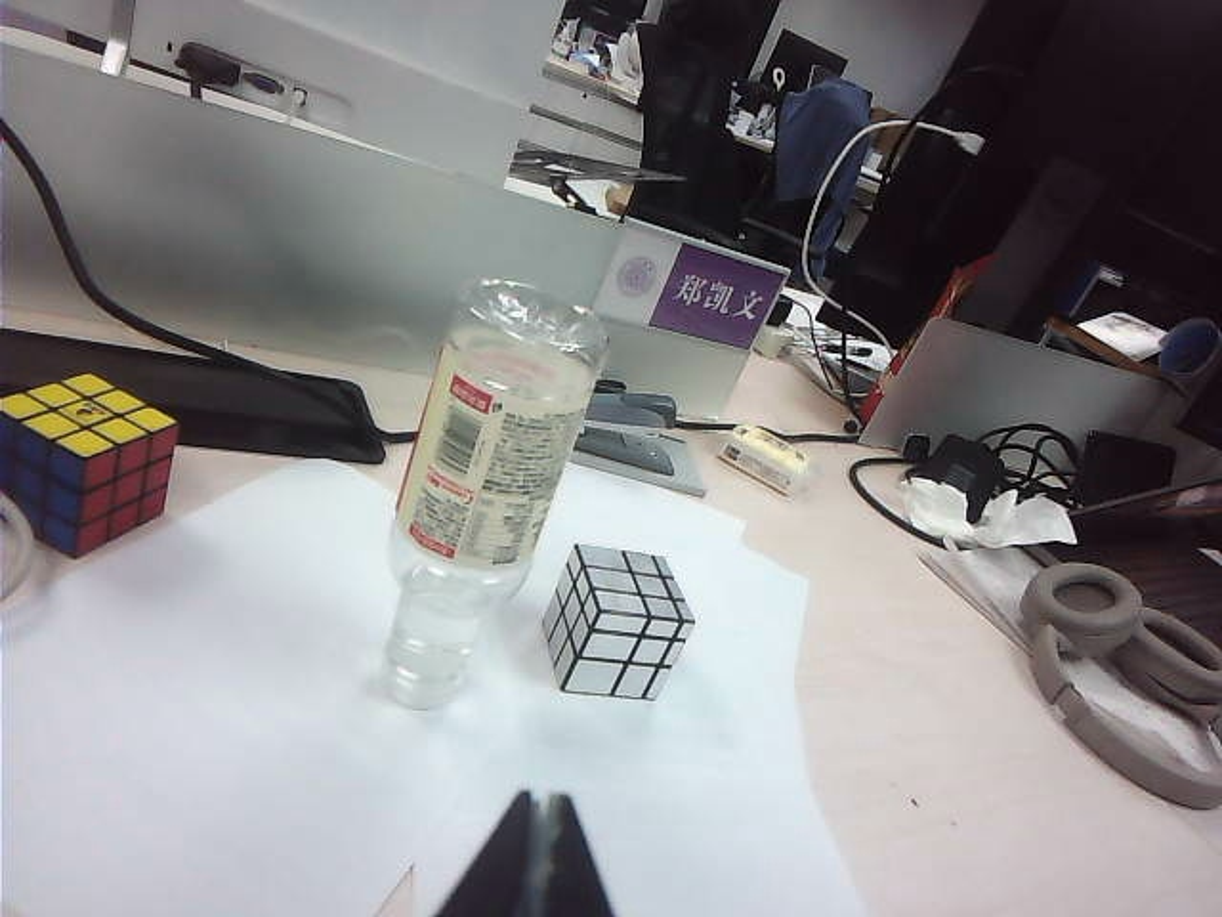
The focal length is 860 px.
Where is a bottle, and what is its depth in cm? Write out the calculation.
Pixel: (487, 480)
Edges: (405, 474), (544, 521)
Size in pixels = √((544 - 405)² + (521 - 474)²) = 147 px
True size ≈ 6.1 cm
Distance = focal length × true size / size in pixels = 860 × 6.1 / 147 = 35.7 cm
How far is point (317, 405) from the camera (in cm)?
59.7
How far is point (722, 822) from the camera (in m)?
0.423
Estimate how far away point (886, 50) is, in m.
5.525
